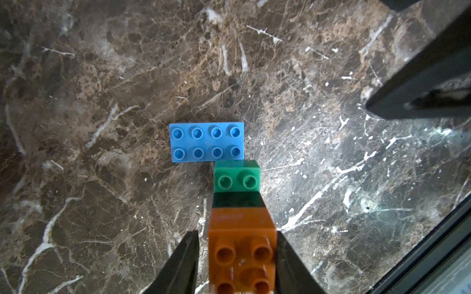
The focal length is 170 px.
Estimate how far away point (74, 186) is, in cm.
16.0
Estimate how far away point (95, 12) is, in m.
0.14
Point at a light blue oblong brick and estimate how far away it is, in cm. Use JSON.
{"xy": [206, 142], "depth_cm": 14.3}
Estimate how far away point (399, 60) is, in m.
0.17
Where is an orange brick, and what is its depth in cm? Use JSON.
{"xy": [242, 229], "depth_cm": 7.4}
